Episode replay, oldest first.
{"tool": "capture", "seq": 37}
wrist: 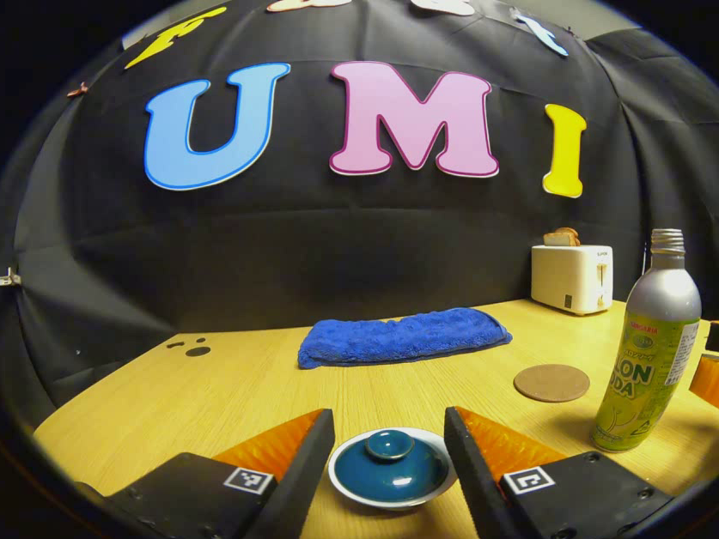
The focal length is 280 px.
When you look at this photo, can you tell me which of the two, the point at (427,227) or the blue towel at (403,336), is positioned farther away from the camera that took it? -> the point at (427,227)
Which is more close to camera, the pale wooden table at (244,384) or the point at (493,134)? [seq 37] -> the pale wooden table at (244,384)
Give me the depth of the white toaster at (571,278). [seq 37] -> roughly 450 mm
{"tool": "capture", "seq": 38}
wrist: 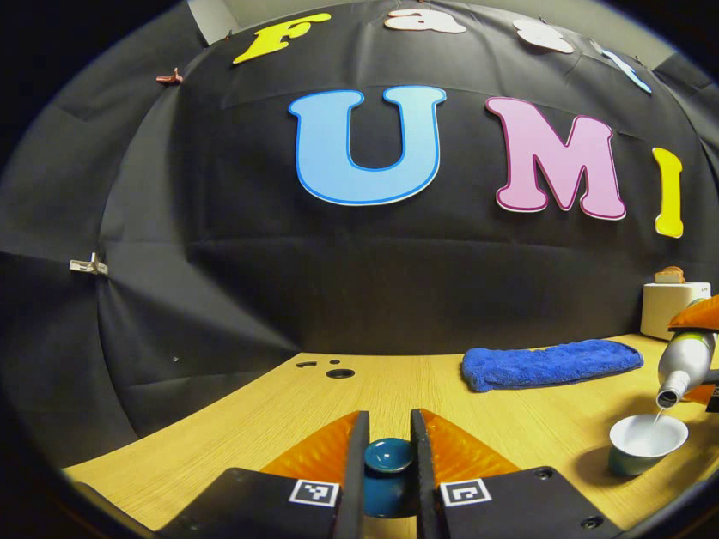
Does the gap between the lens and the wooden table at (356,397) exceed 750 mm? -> no
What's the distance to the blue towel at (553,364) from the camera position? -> roughly 357 mm
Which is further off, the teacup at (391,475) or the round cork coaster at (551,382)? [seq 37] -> the round cork coaster
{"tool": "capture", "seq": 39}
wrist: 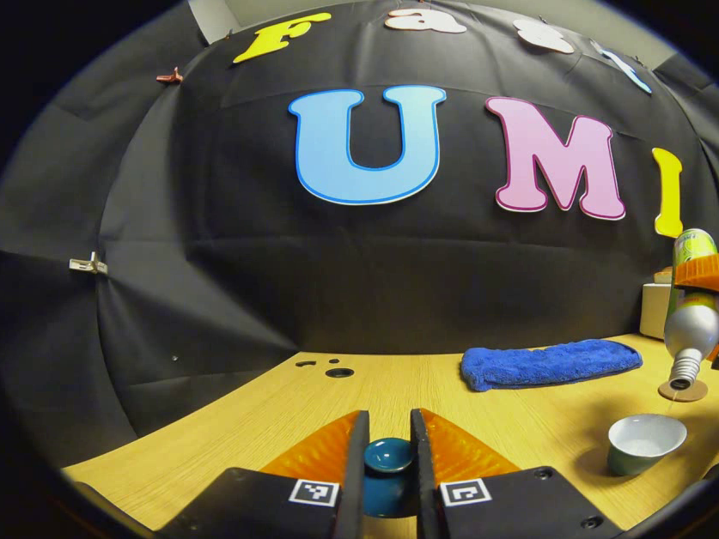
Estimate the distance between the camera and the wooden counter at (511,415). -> roughly 263 mm
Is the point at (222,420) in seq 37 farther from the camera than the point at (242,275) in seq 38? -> no
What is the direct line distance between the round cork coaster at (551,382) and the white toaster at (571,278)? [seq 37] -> roughly 338 mm
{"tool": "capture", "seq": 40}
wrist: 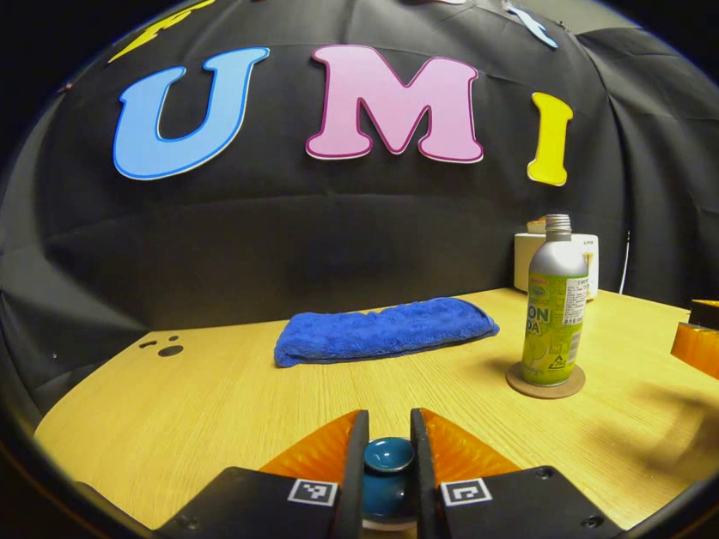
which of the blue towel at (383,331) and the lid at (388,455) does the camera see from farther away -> the blue towel
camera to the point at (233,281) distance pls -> roughly 504 mm
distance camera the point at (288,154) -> roughly 444 mm
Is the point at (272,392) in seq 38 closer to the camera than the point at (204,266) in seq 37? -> yes
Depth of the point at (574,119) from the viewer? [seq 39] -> roughly 420 mm
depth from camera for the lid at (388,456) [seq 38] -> roughly 96 mm
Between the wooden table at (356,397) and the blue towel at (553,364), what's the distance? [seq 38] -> roughly 340 mm
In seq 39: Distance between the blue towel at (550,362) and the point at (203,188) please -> roughly 837 mm
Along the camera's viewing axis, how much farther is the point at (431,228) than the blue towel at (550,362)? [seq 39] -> roughly 144 mm
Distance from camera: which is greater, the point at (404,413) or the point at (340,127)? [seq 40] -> the point at (340,127)
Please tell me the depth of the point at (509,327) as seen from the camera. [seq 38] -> roughly 528 mm
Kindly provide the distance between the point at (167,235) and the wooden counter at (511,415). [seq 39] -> roughly 754 mm
